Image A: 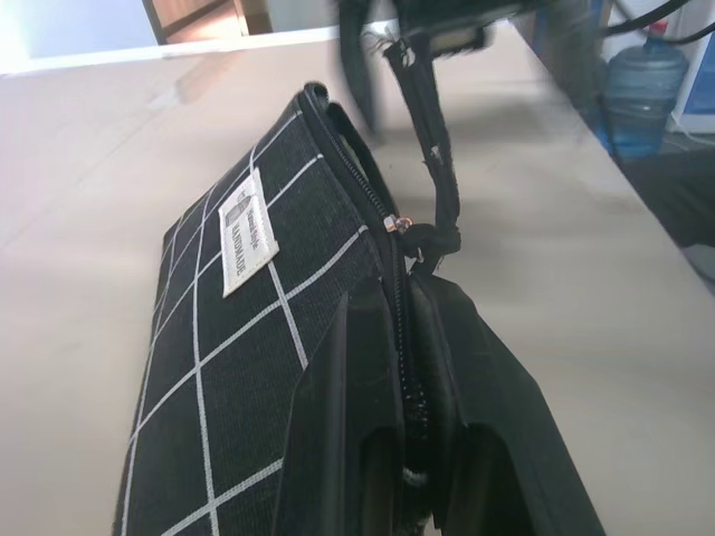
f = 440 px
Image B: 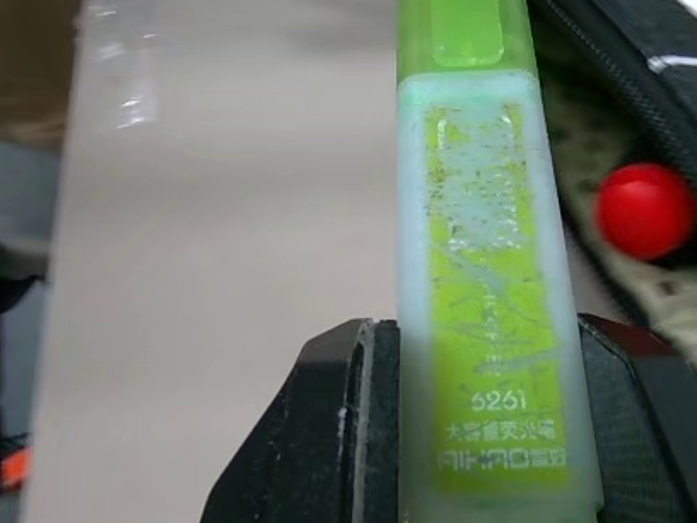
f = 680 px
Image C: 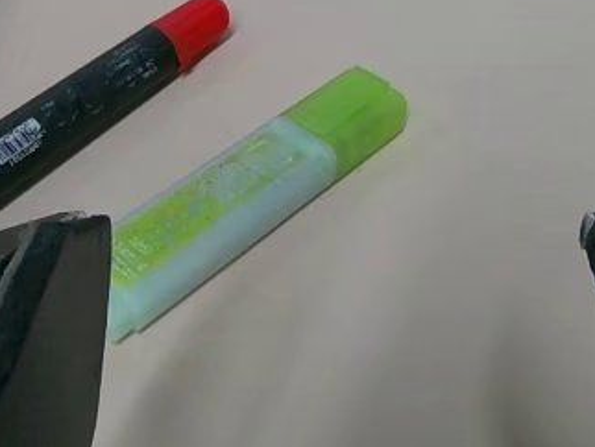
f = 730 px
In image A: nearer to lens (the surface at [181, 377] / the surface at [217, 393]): surface at [217, 393]
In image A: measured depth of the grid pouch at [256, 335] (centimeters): 14
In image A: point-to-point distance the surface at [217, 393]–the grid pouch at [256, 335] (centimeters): 2
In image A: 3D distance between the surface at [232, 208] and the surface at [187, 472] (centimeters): 11
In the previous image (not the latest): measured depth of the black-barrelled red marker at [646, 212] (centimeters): 14
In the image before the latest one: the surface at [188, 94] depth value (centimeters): 26
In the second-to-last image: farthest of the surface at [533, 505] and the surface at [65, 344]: surface at [65, 344]
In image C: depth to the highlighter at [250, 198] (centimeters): 18
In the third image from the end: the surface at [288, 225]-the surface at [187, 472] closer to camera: surface at [187, 472]
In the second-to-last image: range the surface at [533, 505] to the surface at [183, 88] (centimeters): 23
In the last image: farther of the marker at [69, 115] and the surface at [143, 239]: marker at [69, 115]
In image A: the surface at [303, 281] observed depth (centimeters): 13
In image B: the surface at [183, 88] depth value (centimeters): 26
